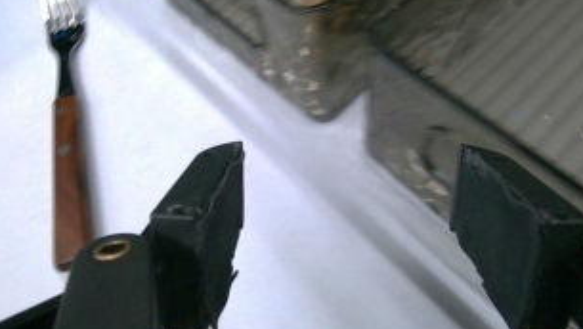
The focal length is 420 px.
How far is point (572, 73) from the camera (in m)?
0.21
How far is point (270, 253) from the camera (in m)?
0.18
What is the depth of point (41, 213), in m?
0.20
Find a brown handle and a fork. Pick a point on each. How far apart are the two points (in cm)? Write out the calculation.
Brown handle: at (73, 220), depth ≈ 19.0 cm
Fork: at (62, 12), depth ≈ 27.7 cm
Difference across the image ≈ 13.6 cm
Depth difference = 27.7 − 19.0 = 8.7 cm
Straight-line distance = √(difference across the image² + depth difference²) = √(13.6² + 8.7²) = 16.1 cm
